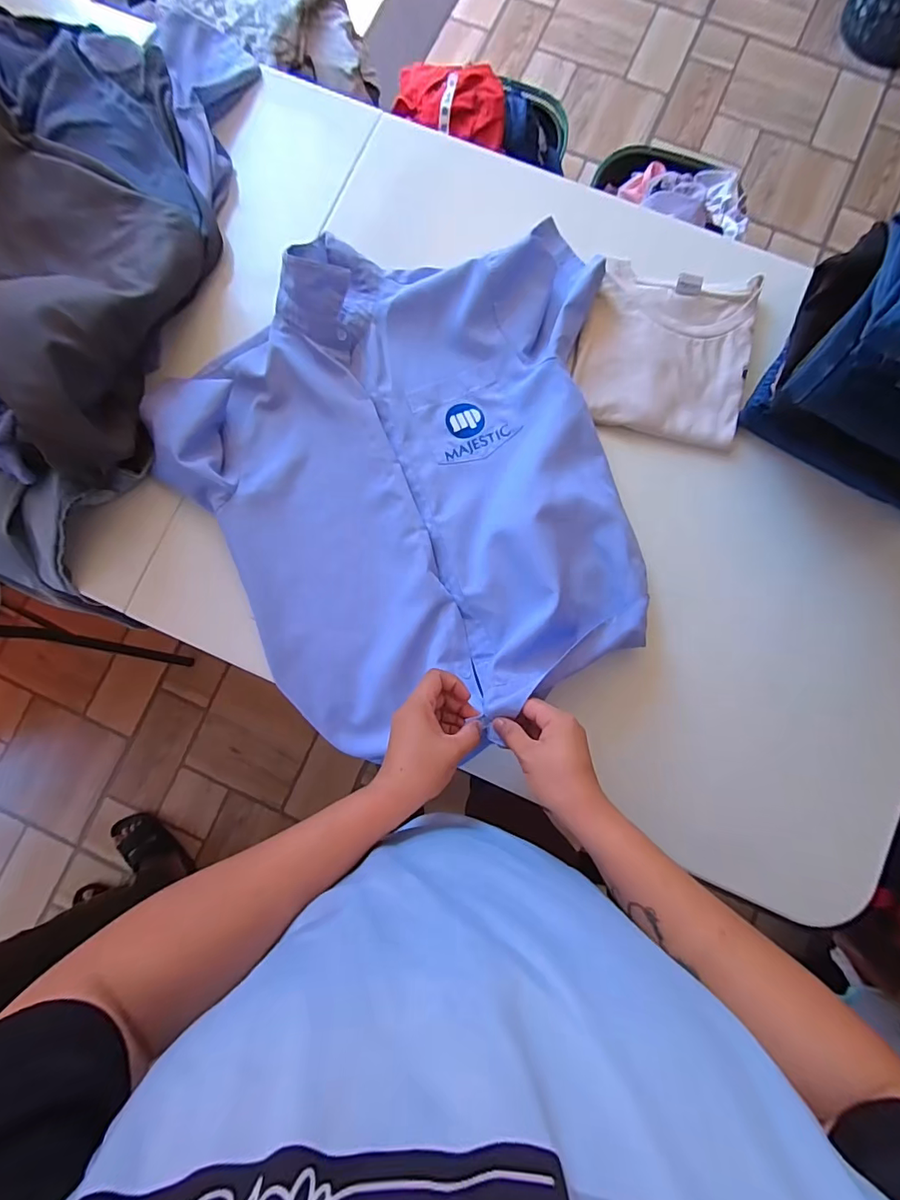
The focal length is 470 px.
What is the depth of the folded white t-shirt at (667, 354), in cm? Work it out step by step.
Opposite edges: (685, 274), (657, 438)
Actual size ~ 20.4 cm
Apparent size = sqrt((685 - 657)**2 + (438 - 274)**2) = 166 px
Distance = focal length * actual size / apparent size = 470 * 20.4 / 166 = 57.8 cm
